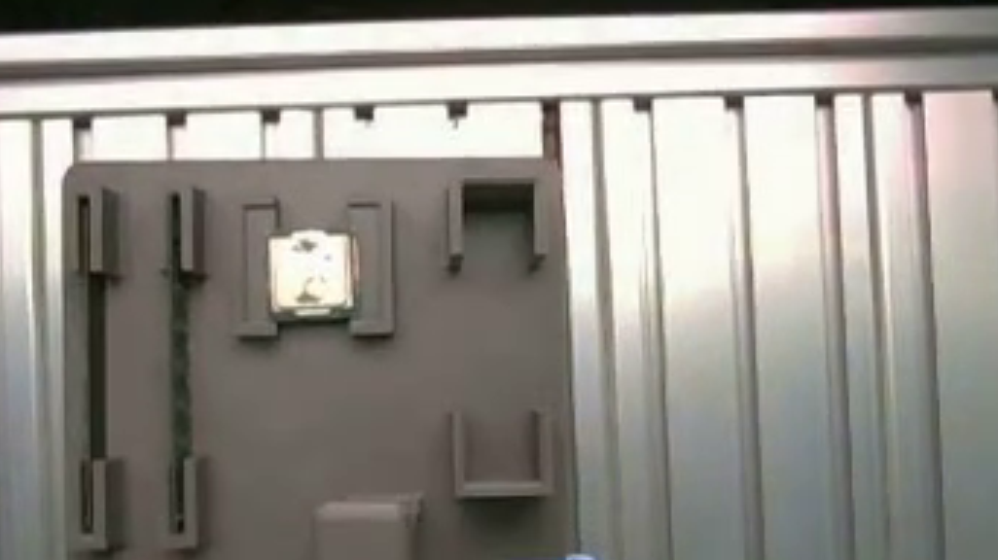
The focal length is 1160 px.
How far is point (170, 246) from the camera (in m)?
0.458
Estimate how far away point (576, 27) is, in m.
0.495
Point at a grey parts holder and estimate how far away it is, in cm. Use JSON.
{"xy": [319, 427], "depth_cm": 47.6}
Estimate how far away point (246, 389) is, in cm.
47.5
